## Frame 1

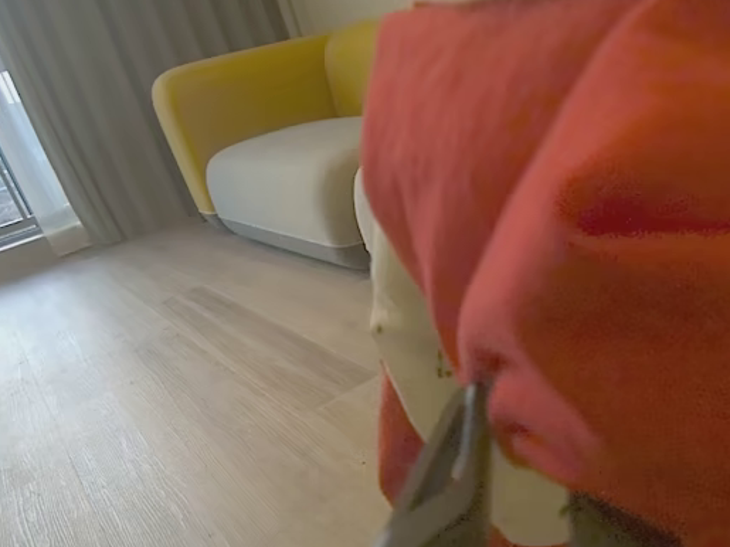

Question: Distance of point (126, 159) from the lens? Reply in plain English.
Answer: I'd estimate 3.55 metres.

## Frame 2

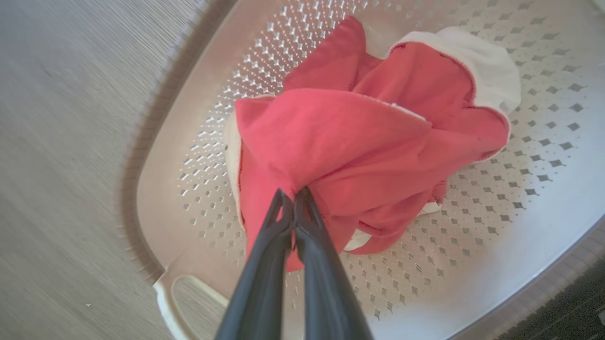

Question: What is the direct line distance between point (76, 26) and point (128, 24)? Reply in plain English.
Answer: Roughly 0.07 metres in a straight line.

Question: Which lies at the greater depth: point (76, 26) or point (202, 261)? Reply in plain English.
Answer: Point (76, 26) is the farther one.

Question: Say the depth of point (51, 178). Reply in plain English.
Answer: 0.32 metres or so.

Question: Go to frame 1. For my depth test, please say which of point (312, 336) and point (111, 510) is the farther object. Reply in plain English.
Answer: The more distant is point (312, 336).

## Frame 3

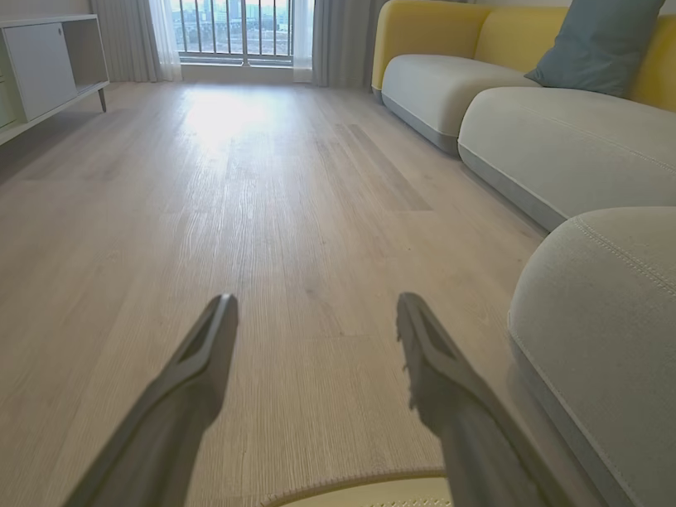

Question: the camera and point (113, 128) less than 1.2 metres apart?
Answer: no

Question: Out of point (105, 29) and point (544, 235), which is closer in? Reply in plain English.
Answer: Closer: point (544, 235)

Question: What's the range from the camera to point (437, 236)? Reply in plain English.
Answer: That's 1.24 metres.

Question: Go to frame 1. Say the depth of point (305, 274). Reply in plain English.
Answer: 2.19 metres.

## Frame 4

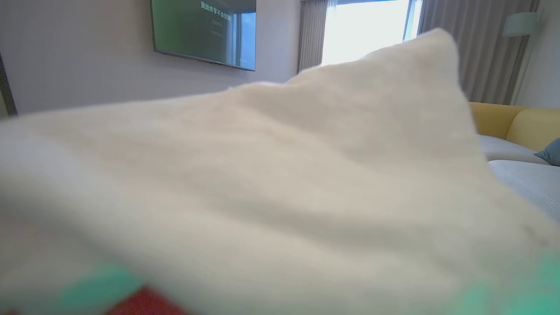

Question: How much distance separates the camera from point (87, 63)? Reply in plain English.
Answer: The depth is 1.14 metres.

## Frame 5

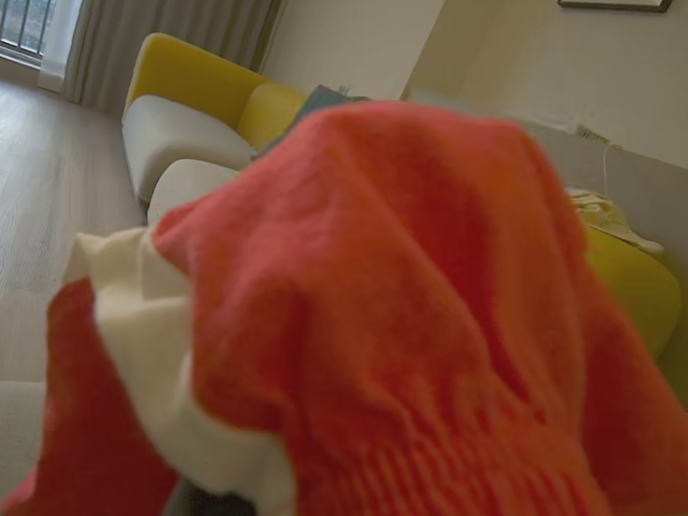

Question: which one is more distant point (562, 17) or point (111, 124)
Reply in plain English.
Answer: Point (111, 124) is deeper.

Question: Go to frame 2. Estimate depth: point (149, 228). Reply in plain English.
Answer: It's roughly 0.16 metres from the lens.

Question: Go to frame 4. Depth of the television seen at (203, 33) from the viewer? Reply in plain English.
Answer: The camera is 1.69 metres from the television seen at (203, 33).

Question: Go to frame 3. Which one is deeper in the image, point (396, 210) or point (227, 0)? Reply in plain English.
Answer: I think point (227, 0).

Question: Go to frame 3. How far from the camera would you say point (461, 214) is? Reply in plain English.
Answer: Its depth is about 1.38 metres.

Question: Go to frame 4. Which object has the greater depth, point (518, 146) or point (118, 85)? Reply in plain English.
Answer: The farther one is point (518, 146).

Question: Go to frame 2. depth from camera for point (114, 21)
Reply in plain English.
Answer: Depth: 0.27 metres.

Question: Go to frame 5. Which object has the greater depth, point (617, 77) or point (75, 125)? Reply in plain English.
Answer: The more distant is point (75, 125).

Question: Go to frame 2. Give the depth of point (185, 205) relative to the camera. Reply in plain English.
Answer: I'd estimate 0.19 metres.

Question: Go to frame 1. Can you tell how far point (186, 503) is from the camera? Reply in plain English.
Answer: It's 1.22 metres away.

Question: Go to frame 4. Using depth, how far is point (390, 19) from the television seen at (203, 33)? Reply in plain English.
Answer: Around 2.75 metres.

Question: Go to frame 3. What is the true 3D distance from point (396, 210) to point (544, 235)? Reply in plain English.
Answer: Roughly 0.47 metres in a straight line.

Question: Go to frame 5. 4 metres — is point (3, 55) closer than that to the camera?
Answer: yes

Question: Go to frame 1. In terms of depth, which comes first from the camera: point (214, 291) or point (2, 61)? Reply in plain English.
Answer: Point (214, 291).

